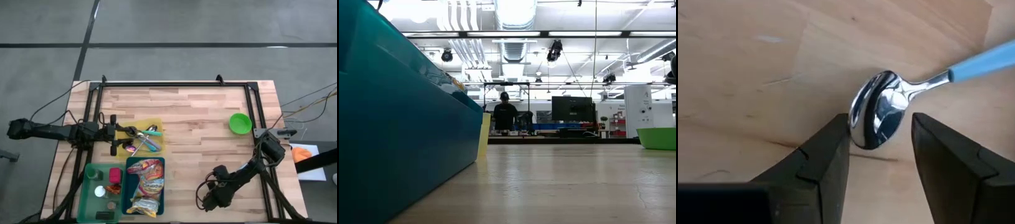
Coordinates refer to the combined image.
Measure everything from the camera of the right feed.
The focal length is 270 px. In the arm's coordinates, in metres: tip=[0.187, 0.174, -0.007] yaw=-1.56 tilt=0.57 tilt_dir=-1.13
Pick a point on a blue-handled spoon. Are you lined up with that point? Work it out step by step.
Blue-handled spoon: pixel (969, 68)
Where the gripper would land: (871, 123)
Error right in the image ≈ 0.068 m
Error up in the image ≈ 0.021 m
Image right, in the arm's axes = (cos(yaw), sin(yaw)) = (cos(-1.56), sin(-1.56)) = (0.011, -1.000)
Image up, in the arm's axes = (-sin(yaw), cos(yaw)) = (1.000, 0.011)
Move = error right * image right + error up * image up = 0.068 * (0.011, -1.000) + 0.021 * (1.000, 0.011) = (0.022, -0.068) m
New position = tip + move = (0.187, 0.174) + (0.022, -0.068) = (0.209, 0.106) m
Distance to move = sqrt(0.022^2 + (-0.068)^2) = 0.071 m
Lined up (within 0.02 m)? 0.071 >= 0.02, so no
